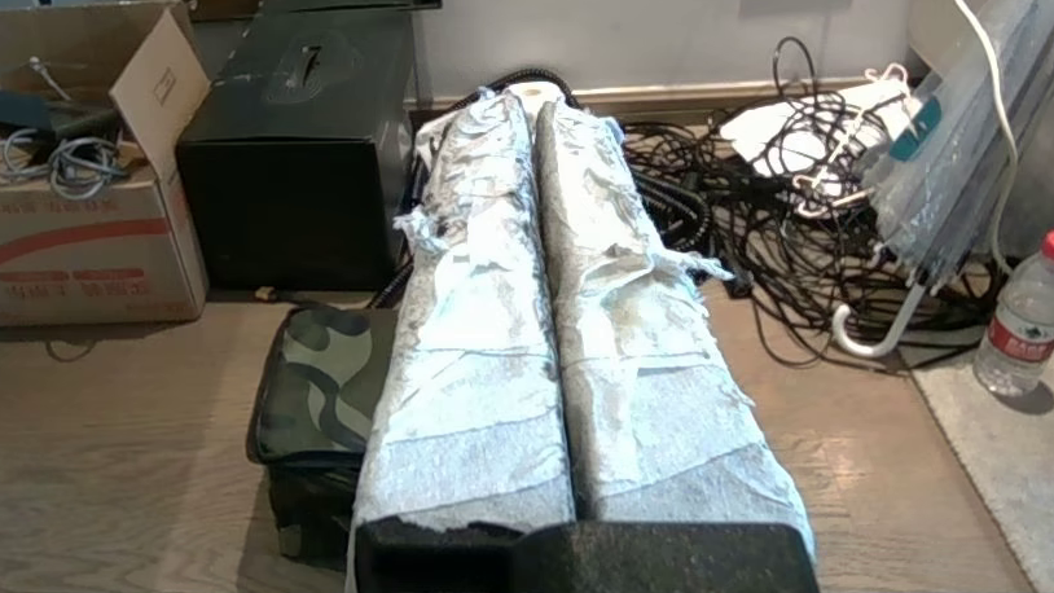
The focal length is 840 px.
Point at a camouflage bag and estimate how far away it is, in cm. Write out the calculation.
Location: (330, 348)
Edges: (283, 553), (339, 309)
Size in the image = sqrt((339 - 283)^2 + (553 - 309)^2) = 250 px
Actual size: about 24.1 cm
Distance from the camera = focal length * actual size / size in the image = 840 * 24.1 / 250 = 81.0 cm
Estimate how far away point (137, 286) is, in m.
1.084
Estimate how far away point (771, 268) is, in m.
1.132
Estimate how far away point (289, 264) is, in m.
1.126
